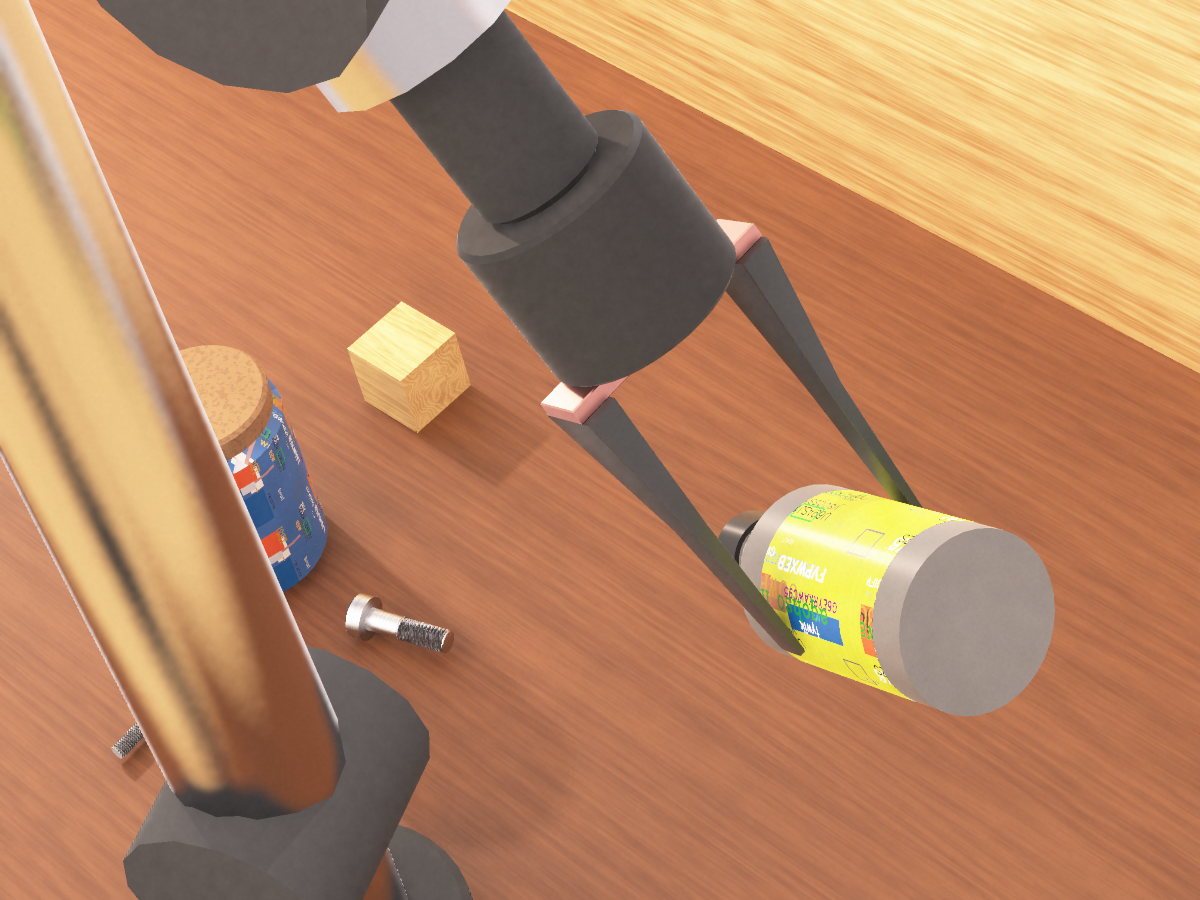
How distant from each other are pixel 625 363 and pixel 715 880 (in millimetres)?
510

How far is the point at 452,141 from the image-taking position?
3.060 ft

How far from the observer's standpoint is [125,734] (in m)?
1.518

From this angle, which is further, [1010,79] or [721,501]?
[1010,79]

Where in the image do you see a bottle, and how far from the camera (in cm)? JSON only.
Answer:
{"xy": [899, 595], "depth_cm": 97.1}

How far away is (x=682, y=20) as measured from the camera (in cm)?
208.1

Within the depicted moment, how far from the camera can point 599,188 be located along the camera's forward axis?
93.4 cm

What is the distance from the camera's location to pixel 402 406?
1619mm

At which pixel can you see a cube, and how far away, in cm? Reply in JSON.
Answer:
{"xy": [409, 366], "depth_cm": 160.4}

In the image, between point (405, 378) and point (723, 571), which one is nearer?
point (723, 571)

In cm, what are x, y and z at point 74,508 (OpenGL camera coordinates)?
(-19.0, -2.1, -111.5)

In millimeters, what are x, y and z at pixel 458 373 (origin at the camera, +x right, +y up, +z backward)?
(-75, 40, -1632)

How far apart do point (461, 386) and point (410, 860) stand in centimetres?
32.1

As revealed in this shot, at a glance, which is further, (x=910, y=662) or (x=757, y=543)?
(x=757, y=543)

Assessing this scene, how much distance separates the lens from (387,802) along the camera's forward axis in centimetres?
130.1

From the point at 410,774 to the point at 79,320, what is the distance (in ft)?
1.104

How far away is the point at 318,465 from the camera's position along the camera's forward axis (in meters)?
1.626

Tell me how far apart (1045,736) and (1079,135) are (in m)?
0.520

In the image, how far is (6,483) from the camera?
1656 millimetres
